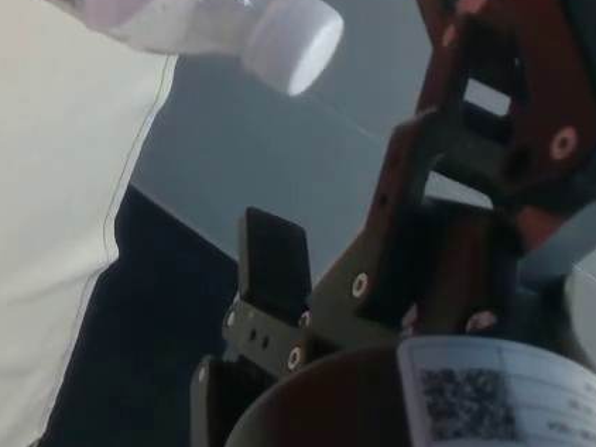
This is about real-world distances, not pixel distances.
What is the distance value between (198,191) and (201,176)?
2.9 cm

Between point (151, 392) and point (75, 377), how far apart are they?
11.2 centimetres

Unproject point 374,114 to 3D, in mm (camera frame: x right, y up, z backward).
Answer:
(107, 151, -1200)

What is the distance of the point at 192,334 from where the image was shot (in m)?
1.227

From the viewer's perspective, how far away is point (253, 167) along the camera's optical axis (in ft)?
4.390

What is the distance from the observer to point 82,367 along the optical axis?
121.5 centimetres

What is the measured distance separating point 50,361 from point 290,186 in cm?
48.3

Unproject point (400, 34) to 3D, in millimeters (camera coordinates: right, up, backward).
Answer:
(132, 245, -1121)

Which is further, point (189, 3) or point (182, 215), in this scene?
point (182, 215)

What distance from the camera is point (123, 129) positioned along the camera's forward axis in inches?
30.72

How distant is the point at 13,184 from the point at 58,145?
0.166 ft

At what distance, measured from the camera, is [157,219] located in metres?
1.290

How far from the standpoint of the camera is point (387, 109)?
1.185 metres

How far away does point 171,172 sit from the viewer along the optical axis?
4.664ft

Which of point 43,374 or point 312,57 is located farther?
point 43,374

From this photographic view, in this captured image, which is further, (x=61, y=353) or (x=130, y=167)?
(x=61, y=353)

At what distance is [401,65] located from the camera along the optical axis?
3.746 feet

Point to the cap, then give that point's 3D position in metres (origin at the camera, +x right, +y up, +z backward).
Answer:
(291, 41), at (-0.002, 0.058, -0.275)
